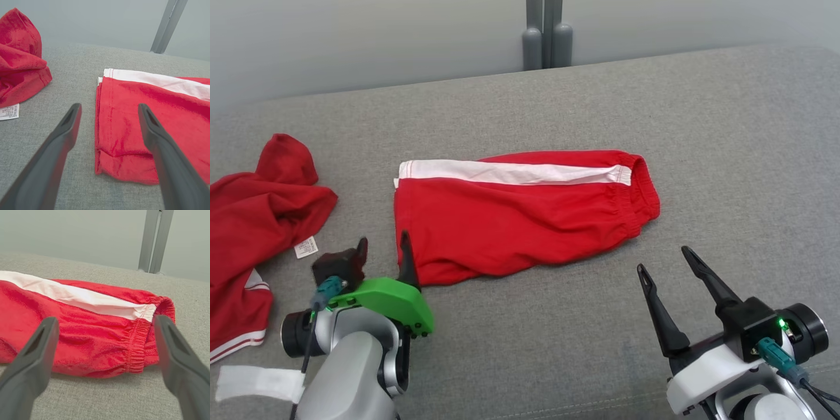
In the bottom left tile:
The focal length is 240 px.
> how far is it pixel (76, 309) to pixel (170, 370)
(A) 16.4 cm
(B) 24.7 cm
B
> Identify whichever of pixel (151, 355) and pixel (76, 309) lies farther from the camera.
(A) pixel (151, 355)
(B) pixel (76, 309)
B
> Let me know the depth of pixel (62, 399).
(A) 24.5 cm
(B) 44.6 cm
A
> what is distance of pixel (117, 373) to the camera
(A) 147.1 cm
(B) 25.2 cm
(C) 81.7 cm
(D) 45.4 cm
B
